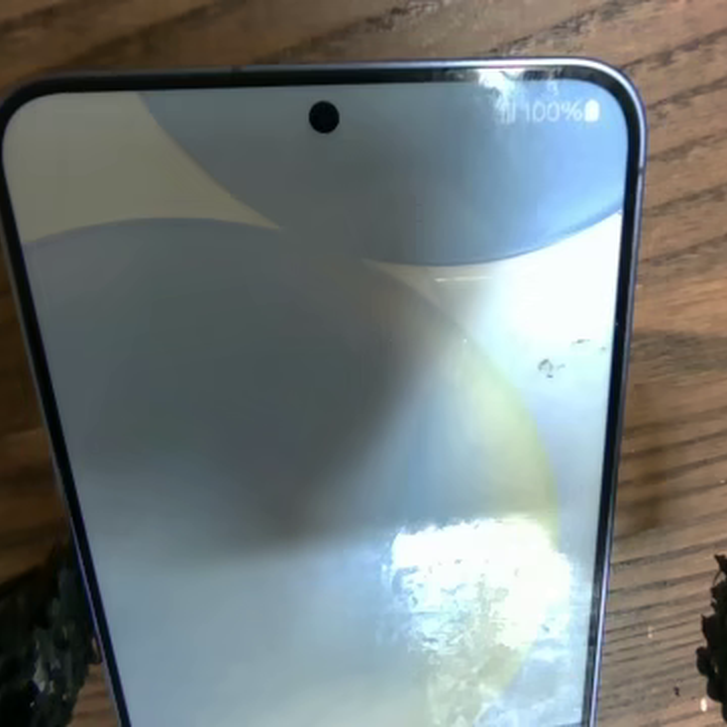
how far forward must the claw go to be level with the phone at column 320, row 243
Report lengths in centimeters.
0.7 cm
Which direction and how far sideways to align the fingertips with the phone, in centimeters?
1.0 cm left
